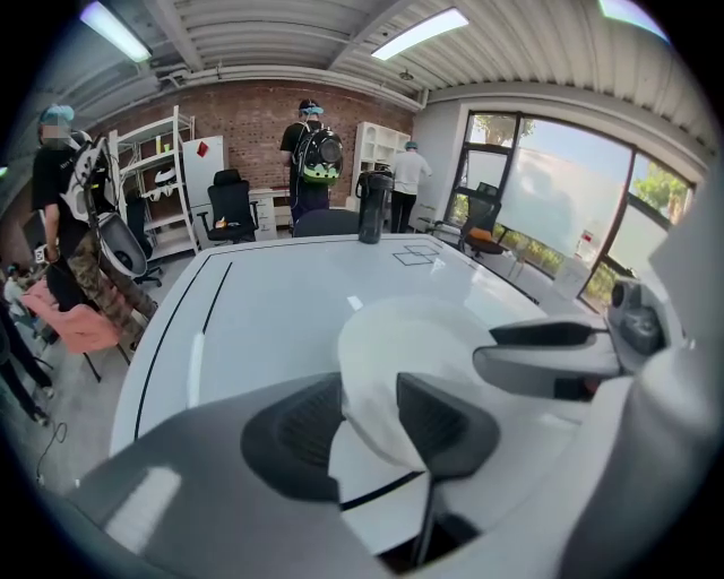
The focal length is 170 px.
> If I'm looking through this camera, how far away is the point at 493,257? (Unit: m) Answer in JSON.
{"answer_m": 2.167}
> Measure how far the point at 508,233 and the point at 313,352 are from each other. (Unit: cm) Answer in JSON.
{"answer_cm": 305.4}
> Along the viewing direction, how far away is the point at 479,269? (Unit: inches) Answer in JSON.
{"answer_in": 17.8}
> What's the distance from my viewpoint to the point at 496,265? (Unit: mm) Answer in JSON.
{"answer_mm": 2160}
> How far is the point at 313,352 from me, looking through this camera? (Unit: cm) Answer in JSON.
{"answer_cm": 20.0}
